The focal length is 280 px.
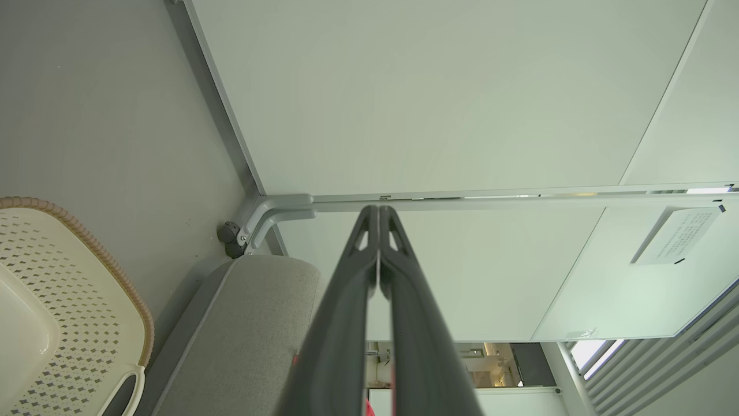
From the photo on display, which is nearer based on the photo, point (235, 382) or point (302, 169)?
point (235, 382)

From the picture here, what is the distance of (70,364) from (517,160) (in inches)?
40.97

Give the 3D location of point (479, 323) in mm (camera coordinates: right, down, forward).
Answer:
(538, 616, 1379)

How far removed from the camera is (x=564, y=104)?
71.7 centimetres

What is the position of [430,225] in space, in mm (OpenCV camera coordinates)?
(217, 97, 1004)

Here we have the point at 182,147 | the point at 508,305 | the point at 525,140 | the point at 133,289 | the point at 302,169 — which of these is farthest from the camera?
the point at 508,305

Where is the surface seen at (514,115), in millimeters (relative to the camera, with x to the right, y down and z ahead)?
(384, -218, 747)

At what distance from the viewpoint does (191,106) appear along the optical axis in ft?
2.387

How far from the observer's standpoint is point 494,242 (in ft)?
3.417

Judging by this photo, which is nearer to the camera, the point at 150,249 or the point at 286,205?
the point at 150,249

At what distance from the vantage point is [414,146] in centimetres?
82.2

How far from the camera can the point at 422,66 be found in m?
0.687

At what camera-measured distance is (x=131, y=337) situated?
409 mm

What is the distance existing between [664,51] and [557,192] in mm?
431

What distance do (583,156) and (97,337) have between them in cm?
115.4

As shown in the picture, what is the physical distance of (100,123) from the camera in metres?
0.491

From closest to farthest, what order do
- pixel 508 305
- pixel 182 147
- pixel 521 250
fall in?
pixel 182 147 → pixel 521 250 → pixel 508 305

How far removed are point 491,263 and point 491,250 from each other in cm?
7.3

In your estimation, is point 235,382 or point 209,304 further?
point 209,304

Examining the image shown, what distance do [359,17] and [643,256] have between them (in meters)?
1.360

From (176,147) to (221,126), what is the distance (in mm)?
202

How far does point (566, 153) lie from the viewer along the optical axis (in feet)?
2.638

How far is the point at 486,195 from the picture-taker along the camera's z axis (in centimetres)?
91.2
